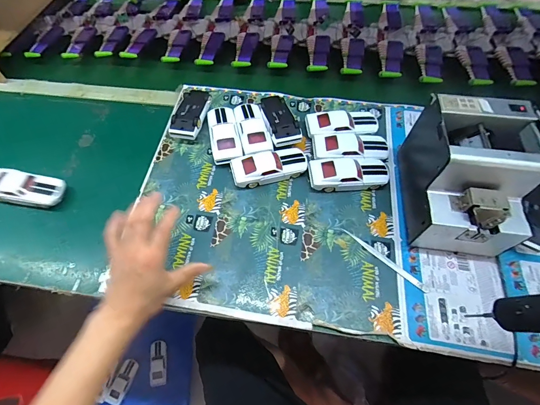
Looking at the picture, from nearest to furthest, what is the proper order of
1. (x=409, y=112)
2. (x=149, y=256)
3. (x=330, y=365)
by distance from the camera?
(x=149, y=256) < (x=409, y=112) < (x=330, y=365)

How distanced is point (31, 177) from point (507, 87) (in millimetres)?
952

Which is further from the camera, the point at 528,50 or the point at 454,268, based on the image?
the point at 528,50

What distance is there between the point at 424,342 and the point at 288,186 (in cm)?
29.5

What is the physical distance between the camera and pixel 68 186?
52.1cm

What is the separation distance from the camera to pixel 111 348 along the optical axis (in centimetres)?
34.5

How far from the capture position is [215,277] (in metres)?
0.458

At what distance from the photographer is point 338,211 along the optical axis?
0.521m

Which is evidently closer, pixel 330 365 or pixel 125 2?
pixel 125 2

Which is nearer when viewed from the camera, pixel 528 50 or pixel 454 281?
pixel 454 281

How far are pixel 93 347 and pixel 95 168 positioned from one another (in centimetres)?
33.4

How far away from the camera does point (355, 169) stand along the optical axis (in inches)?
20.75

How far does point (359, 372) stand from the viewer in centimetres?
103.8

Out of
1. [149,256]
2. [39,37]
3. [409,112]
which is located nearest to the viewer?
[149,256]

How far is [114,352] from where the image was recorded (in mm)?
347

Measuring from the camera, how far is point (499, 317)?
33.8 centimetres

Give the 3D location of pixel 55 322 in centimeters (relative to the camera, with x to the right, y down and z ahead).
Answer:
(-70.2, 39.1, 96.0)

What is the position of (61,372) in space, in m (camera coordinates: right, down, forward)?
(-0.223, 0.181, 0.315)

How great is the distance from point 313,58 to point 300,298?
20.75 inches

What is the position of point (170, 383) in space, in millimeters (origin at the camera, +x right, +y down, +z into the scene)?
(-326, 589, 990)

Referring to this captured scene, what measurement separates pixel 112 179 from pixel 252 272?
312 millimetres

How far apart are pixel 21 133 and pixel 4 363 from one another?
677 millimetres

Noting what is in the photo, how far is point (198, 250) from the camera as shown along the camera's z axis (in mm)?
479
